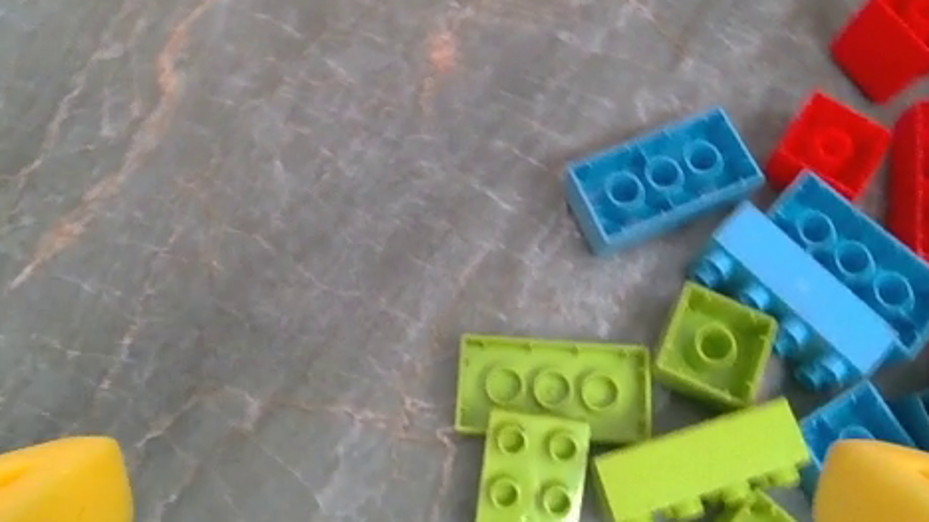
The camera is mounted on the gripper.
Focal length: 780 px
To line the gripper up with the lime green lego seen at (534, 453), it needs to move 0.020 metres to the right.
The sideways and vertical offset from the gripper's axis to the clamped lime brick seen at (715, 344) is 0.082 metres to the right and 0.090 metres down.
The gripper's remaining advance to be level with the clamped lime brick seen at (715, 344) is 0.144 metres.
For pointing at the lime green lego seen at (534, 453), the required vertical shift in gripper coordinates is down.
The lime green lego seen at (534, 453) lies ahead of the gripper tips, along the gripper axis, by 0.113 metres.
